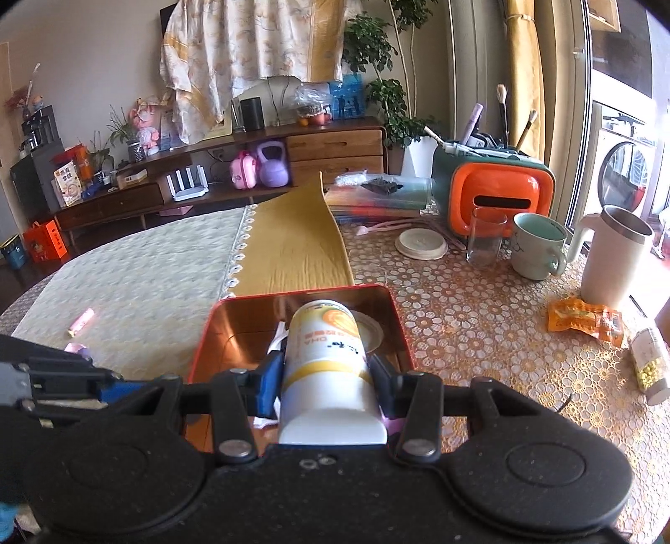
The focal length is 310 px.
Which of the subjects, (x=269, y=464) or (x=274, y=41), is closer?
(x=269, y=464)

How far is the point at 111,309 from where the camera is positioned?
42.6 centimetres

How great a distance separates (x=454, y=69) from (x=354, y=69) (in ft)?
1.81

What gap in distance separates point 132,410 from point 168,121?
2.22 meters

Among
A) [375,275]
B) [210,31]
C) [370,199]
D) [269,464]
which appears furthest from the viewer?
[210,31]

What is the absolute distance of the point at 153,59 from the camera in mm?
1399

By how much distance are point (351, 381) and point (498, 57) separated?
1712 mm

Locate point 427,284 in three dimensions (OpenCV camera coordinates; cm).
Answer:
(13.4, -0.2, 41.0)

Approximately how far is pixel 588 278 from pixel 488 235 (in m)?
0.17

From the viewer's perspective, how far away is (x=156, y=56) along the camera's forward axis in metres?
1.39

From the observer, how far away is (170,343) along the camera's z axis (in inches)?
14.03

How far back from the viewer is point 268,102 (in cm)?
169.2

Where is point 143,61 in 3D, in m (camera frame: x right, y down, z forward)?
(-1.245, -1.508, 1.401)

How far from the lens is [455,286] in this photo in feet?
1.31

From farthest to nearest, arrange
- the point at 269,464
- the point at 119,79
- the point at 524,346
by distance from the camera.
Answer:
the point at 119,79 > the point at 524,346 > the point at 269,464

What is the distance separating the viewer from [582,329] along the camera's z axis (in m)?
0.28

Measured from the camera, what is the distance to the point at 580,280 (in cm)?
37.1

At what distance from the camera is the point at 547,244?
0.34m

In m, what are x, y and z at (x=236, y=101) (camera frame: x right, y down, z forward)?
(-0.567, -1.128, 1.617)

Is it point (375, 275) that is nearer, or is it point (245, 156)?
point (375, 275)

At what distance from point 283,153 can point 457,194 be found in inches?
54.72

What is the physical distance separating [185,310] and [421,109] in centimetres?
167.4

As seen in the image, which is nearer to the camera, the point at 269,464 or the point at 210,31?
the point at 269,464
